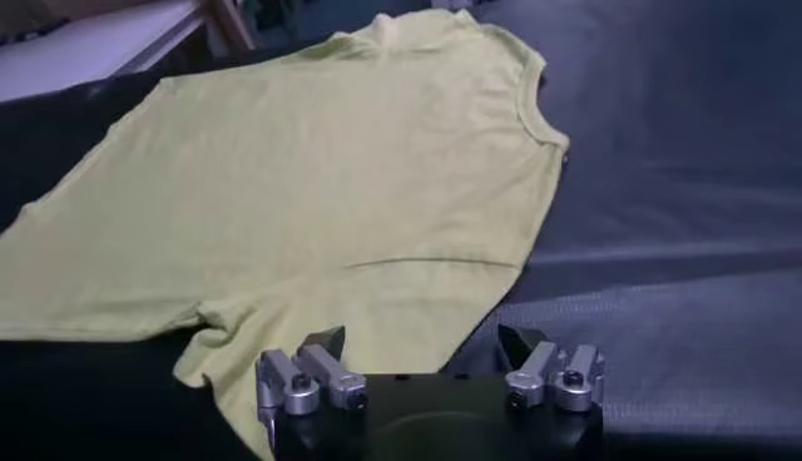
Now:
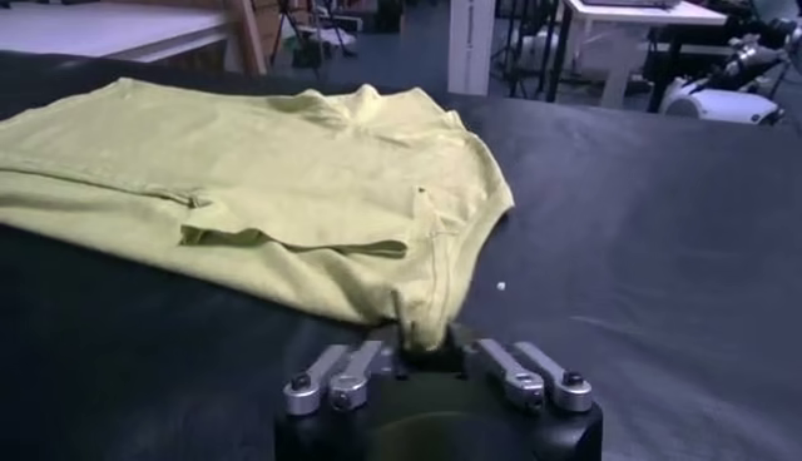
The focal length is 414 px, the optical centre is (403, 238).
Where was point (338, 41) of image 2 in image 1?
out of view
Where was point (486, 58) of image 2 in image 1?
out of view
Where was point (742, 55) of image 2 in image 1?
out of view
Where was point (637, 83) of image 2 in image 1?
out of view
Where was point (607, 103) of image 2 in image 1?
out of view
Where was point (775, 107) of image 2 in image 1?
out of view
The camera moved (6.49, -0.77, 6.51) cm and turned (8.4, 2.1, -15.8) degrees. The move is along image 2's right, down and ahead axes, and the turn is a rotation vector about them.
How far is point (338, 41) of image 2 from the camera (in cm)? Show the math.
In image 1: out of view, so can't triangulate
Estimated depth ≈ 414.8 cm
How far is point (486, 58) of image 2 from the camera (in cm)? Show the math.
In image 1: out of view, so can't triangulate
Estimated depth ≈ 113.2 cm
